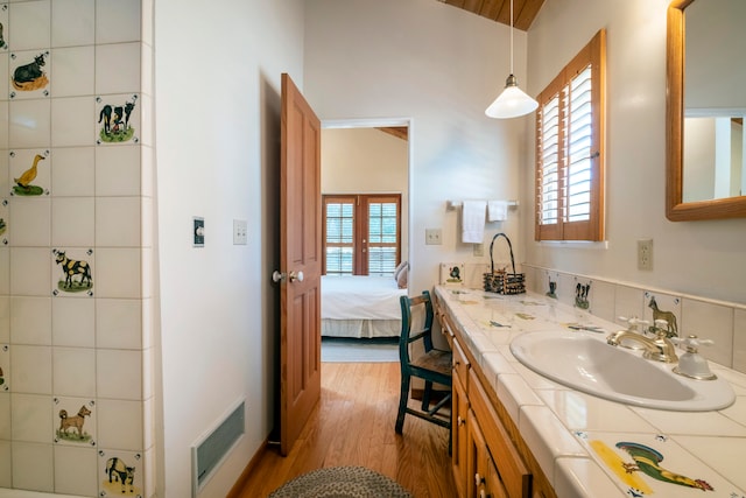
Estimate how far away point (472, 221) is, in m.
2.119
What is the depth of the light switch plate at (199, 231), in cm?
110.6
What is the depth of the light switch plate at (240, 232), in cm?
141.5
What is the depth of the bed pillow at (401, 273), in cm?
371.1
